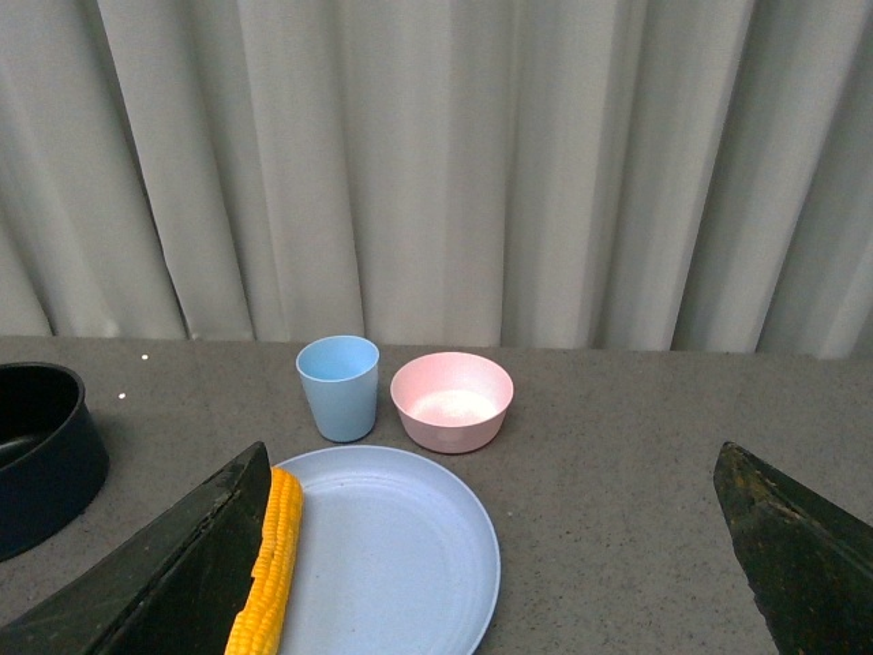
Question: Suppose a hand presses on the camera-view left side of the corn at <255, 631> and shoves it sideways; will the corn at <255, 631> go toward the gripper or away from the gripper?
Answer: toward the gripper

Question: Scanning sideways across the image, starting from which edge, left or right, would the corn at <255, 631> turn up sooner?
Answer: left

